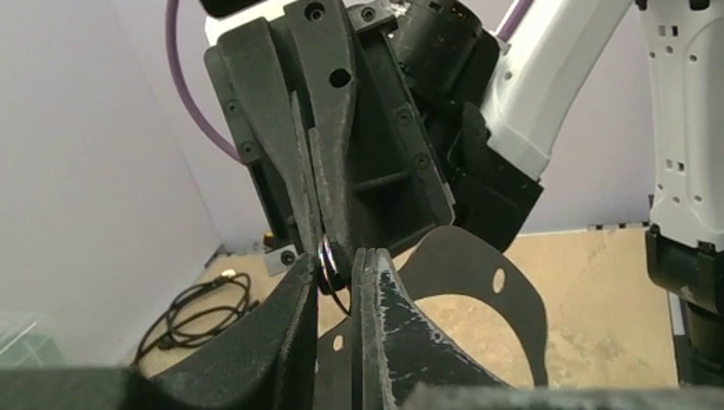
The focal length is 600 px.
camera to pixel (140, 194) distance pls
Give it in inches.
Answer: 37.6 in
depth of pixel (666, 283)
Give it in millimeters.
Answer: 496 mm
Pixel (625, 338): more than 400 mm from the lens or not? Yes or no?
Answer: yes
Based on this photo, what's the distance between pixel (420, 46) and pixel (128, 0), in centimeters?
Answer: 77.8 cm
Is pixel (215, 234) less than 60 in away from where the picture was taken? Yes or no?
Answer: yes
